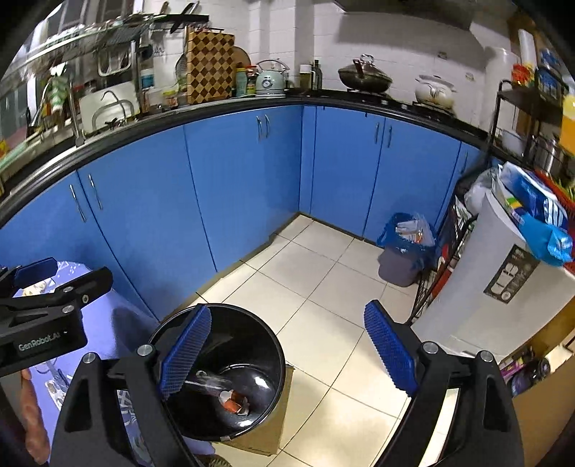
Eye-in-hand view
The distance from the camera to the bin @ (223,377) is 41.7 cm.
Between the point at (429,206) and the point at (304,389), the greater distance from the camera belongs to the point at (429,206).
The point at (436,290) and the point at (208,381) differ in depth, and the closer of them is the point at (208,381).
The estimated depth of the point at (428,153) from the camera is 77.3 cm.
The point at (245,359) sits 43.3 cm from the camera.
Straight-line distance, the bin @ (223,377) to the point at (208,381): 4.0 cm.
